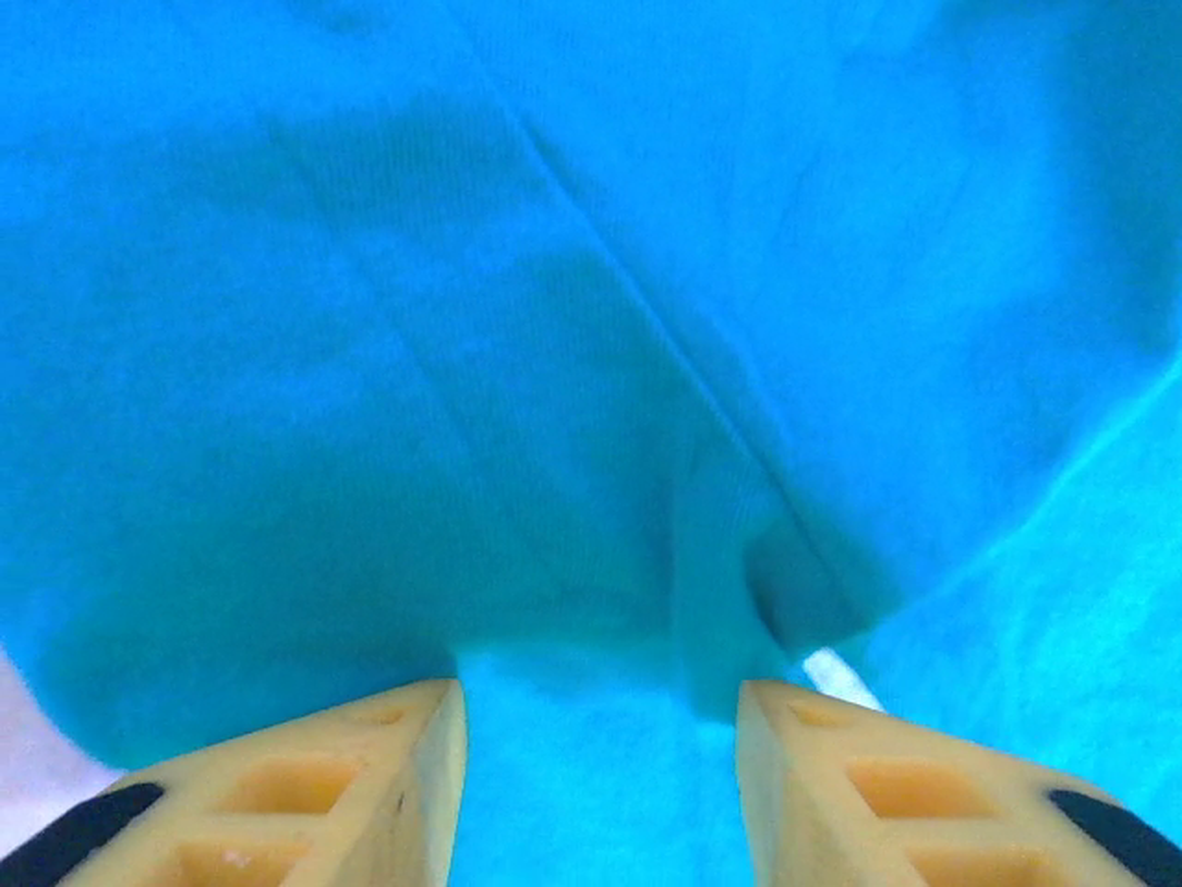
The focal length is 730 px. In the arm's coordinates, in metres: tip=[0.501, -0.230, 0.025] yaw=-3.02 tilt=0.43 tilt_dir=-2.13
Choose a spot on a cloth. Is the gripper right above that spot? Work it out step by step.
Cloth: pixel (593, 361)
Where the gripper would land: (596, 665)
Error right in the picture ≈ -0.001 m
Error up in the picture ≈ 0.039 m
Picture right, in the arm's axes = (cos(yaw), sin(yaw)) = (cos(-3.02), sin(-3.02)) = (-0.993, -0.121)
Picture up, in the arm's axes = (-sin(yaw), cos(yaw)) = (0.121, -0.993)
Move = error right × picture right + error up × picture up = -0.001 × (-0.993, -0.121) + 0.039 × (0.121, -0.993) = (0.006, -0.039) m
Goal = tip + move = (0.501, -0.230) + (0.006, -0.039) = (0.507, -0.269) m
Length of the move = √(0.006² + (-0.039)²) = 0.039 m
Lined up (within 0.02 m)? 0.039 ≥ 0.02, so no
